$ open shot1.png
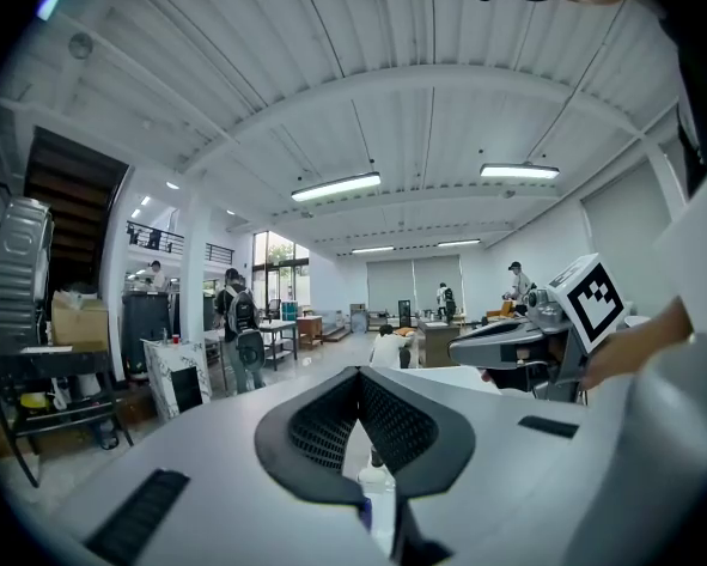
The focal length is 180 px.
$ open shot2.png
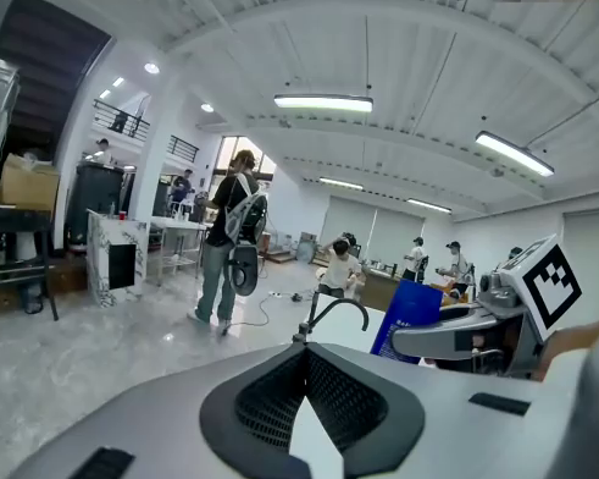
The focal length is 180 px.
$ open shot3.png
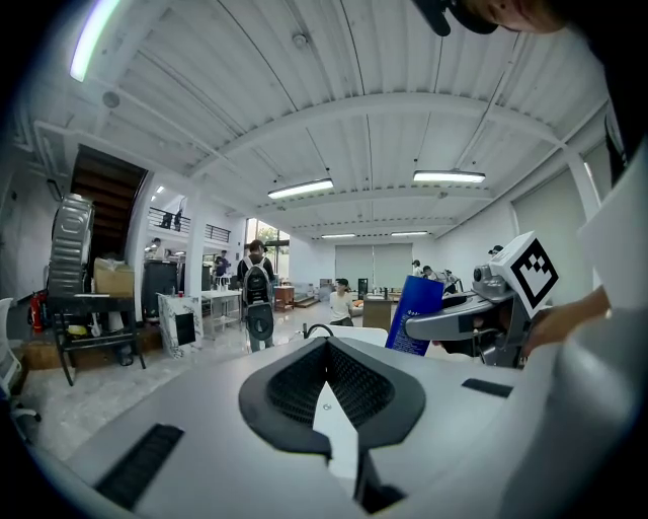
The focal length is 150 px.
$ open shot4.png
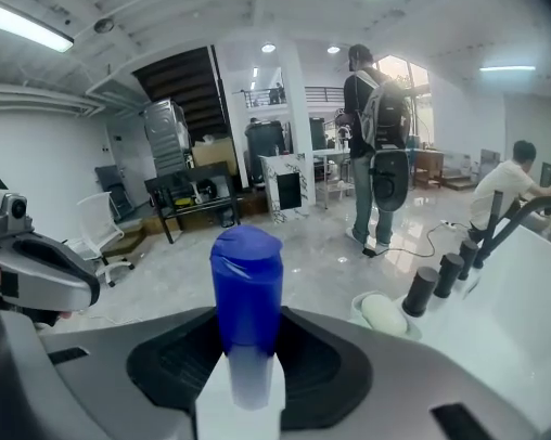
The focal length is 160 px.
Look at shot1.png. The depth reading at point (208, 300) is 222 cm.
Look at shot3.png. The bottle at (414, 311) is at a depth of 17 cm.
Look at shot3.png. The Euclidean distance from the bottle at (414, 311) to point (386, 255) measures 482 cm.
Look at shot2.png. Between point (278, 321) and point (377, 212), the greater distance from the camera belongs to point (377, 212).
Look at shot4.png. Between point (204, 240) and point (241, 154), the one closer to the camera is point (204, 240).
